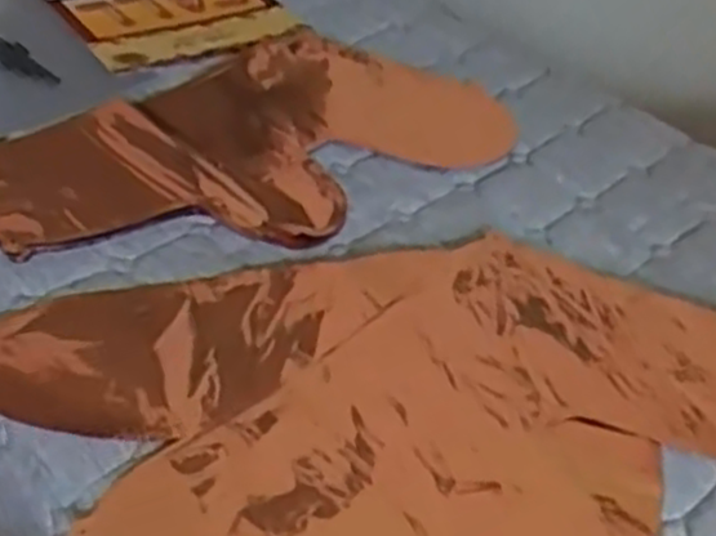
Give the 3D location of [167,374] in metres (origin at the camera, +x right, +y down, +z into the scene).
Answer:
(-0.105, 0.058, 0.515)

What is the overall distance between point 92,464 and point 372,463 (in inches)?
5.67

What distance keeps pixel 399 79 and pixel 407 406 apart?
13.73 inches

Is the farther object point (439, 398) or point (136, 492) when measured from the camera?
point (439, 398)

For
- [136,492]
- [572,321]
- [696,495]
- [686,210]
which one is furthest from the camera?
[686,210]

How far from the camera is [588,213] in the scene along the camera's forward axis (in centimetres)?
70.8

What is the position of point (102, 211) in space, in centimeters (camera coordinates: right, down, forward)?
(-16.0, -3.5, 58.8)

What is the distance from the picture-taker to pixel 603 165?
75.3cm

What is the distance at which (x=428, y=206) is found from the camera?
68.1 cm

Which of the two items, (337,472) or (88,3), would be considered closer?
(337,472)

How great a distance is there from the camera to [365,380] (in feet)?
1.786

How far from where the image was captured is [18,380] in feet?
1.569

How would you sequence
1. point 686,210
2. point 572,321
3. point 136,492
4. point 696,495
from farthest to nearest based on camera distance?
point 686,210, point 572,321, point 696,495, point 136,492

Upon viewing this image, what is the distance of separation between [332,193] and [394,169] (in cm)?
6.2

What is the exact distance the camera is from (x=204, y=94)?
0.739 m

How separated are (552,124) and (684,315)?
0.211m

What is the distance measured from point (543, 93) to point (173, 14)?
12.40 inches

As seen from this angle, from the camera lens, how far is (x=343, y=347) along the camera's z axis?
0.558 metres

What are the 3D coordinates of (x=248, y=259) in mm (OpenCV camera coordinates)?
(-70, -5, 600)

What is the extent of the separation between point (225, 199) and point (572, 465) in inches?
10.80

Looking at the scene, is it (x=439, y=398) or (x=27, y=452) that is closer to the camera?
(x=27, y=452)

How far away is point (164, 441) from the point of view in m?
0.482

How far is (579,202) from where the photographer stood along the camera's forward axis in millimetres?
715
